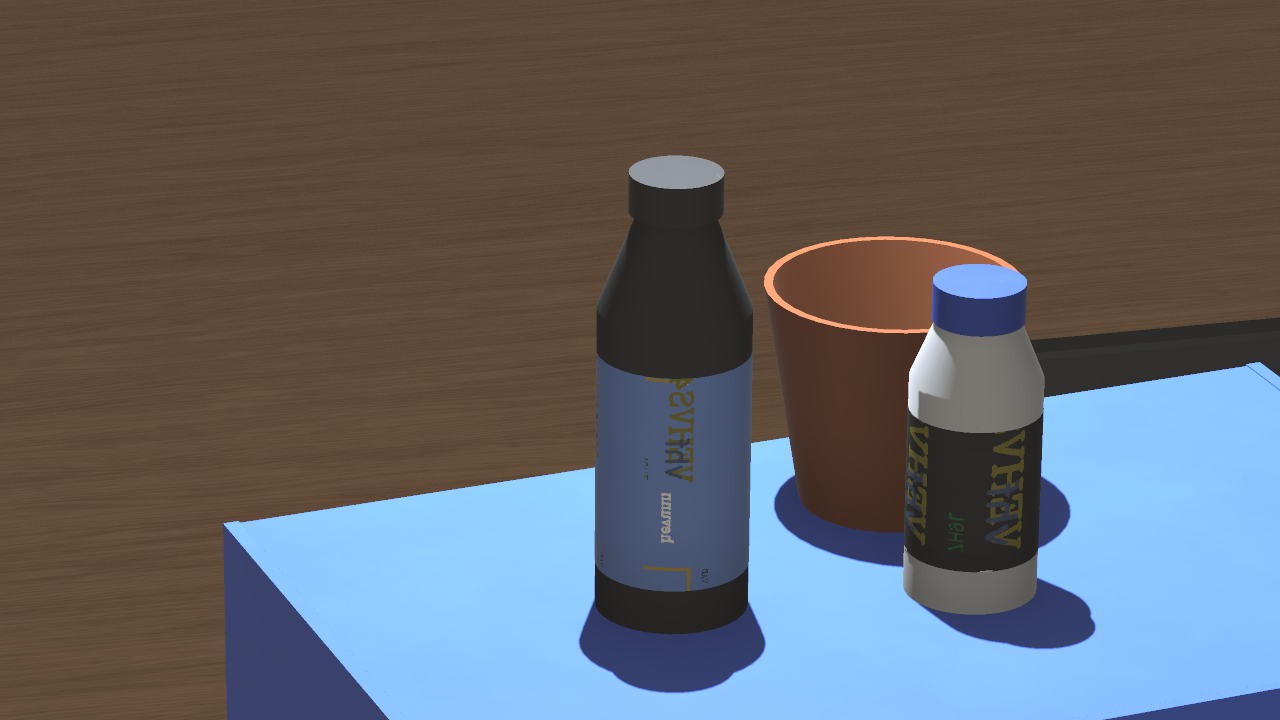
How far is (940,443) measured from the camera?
72.26 inches

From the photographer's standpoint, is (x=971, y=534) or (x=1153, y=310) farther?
(x=1153, y=310)

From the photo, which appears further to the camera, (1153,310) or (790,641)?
(1153,310)

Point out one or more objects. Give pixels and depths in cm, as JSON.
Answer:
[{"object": "bottle", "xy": [974, 448], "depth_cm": 183.2}]

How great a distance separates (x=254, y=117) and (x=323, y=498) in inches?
39.68

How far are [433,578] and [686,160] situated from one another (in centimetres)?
16.8

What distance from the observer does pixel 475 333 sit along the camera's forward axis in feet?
18.24

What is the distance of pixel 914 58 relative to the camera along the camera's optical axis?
6.31 meters

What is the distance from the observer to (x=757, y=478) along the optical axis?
195.4cm

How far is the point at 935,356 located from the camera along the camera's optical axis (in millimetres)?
1833

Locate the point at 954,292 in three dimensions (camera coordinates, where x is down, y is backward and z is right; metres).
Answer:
(-0.021, -1.825, 0.099)

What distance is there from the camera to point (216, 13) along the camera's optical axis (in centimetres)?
642.8

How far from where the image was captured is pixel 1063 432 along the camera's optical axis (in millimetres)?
1993

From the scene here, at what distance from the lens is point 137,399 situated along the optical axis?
17.717 ft

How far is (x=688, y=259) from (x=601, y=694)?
0.14m

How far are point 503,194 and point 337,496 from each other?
2.568 feet

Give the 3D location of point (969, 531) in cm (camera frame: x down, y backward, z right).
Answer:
(5.5, -184.3, 10.5)
